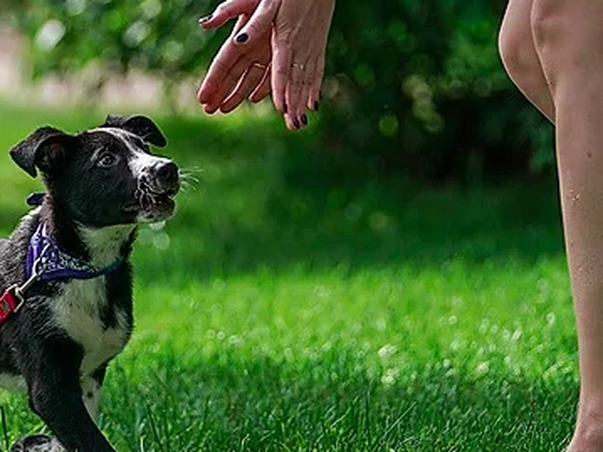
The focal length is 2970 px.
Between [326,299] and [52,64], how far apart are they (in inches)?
235

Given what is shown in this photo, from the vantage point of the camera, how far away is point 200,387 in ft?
25.2

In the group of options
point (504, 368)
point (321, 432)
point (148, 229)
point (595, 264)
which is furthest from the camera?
point (148, 229)

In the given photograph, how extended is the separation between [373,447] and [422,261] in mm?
5673

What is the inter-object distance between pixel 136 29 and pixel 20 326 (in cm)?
938

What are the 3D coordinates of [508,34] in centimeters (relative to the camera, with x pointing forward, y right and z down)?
(560, 39, -36)

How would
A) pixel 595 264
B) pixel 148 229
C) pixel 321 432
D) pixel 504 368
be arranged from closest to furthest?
pixel 595 264, pixel 321 432, pixel 504 368, pixel 148 229

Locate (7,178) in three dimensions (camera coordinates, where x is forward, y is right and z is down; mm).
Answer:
(18605, -1839, -294)

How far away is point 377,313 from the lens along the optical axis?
31.6 feet

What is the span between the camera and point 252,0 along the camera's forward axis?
19.1ft

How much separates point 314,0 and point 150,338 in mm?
3539

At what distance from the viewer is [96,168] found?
19.9ft

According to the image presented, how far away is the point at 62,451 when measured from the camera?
638cm

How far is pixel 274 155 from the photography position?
705 inches

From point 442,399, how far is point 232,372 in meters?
0.93

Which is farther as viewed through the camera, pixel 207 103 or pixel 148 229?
pixel 148 229

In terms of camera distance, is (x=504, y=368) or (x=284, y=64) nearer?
(x=284, y=64)

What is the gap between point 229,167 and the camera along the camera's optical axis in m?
18.2

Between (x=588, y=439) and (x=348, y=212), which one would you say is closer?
(x=588, y=439)

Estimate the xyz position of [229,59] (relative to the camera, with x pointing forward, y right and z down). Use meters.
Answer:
(5.70, -0.14, -0.32)

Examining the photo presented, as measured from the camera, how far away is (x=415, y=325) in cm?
910

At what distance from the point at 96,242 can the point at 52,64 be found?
32.0 ft

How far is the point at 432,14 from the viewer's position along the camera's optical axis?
14.8m
